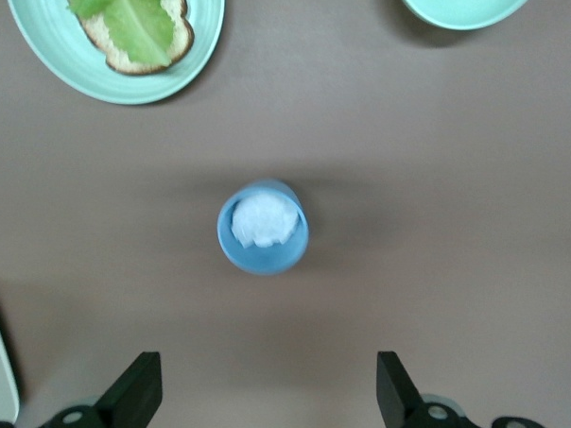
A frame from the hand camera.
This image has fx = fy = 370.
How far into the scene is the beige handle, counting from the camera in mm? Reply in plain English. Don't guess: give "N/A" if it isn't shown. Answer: N/A
